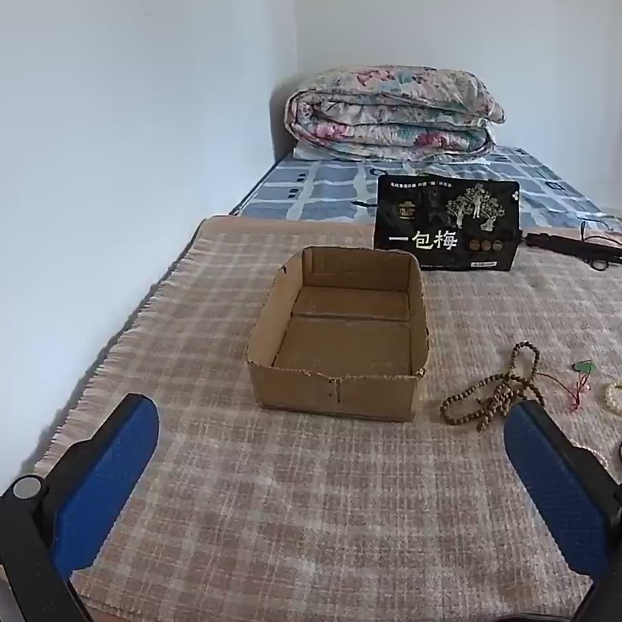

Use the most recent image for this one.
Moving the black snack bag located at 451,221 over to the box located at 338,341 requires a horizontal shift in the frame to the left.
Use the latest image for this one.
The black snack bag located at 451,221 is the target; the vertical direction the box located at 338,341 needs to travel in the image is up.
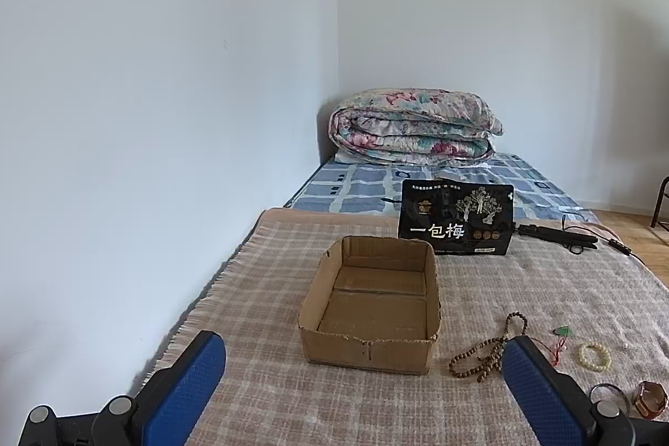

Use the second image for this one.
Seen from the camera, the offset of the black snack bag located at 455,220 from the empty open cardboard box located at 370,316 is 6.9 inches to the right, 6.1 inches up and 6.3 inches forward.
